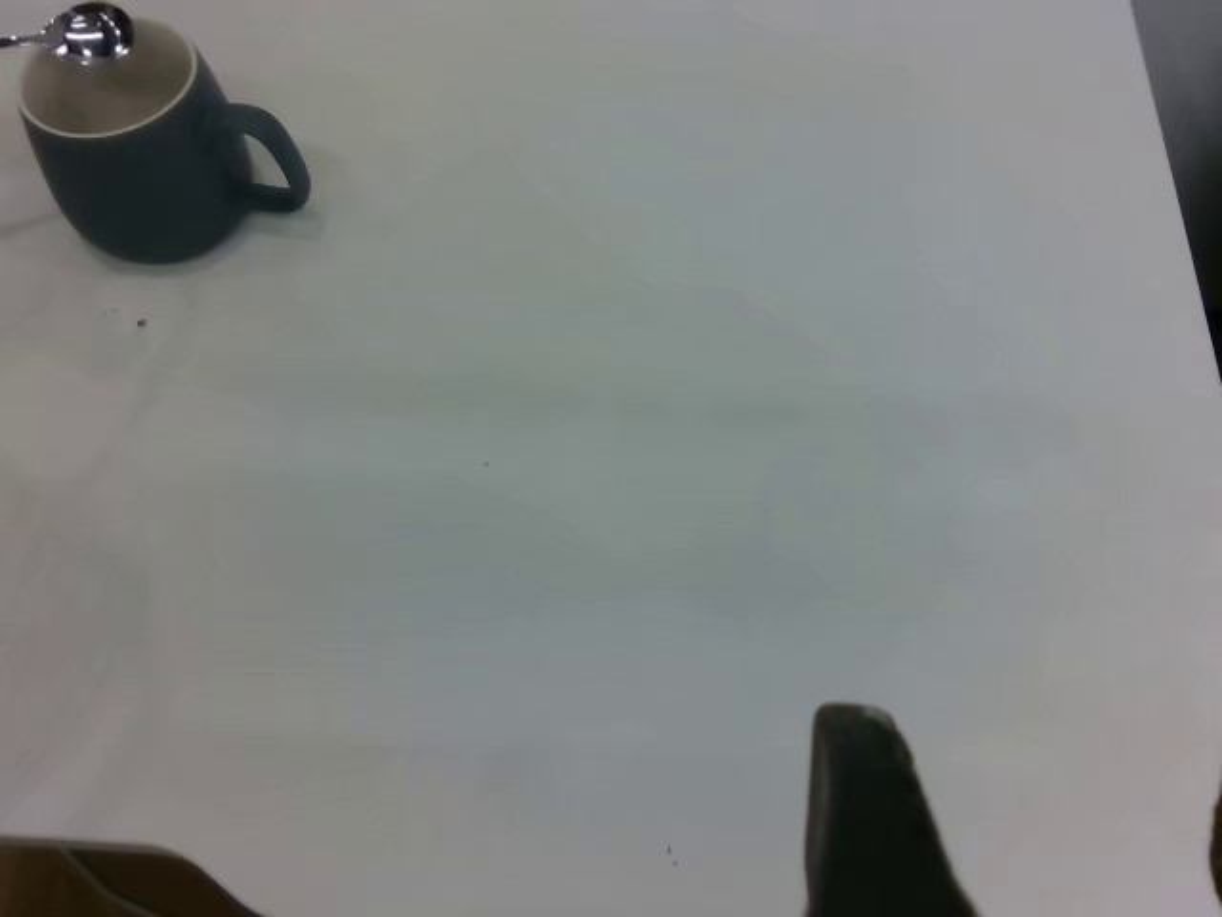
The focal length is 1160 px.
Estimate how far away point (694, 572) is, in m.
0.509
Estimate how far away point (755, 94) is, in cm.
63.9
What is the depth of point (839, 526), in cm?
51.8
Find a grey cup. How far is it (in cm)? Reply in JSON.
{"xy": [134, 163], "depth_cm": 52.0}
